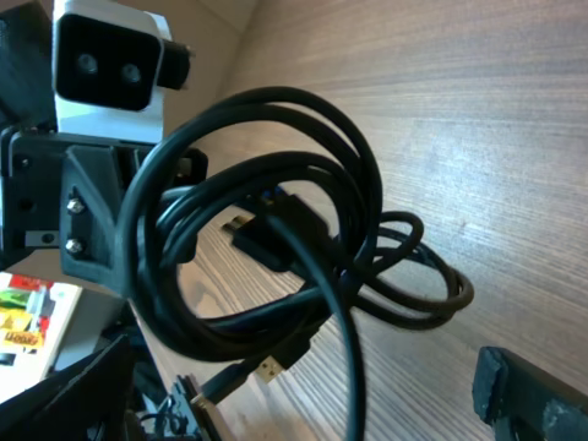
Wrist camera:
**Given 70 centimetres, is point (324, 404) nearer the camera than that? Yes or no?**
Yes

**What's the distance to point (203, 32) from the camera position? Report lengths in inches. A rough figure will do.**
~34 inches

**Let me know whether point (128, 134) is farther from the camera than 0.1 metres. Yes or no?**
Yes

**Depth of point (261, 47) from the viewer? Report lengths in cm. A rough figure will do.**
~81 centimetres

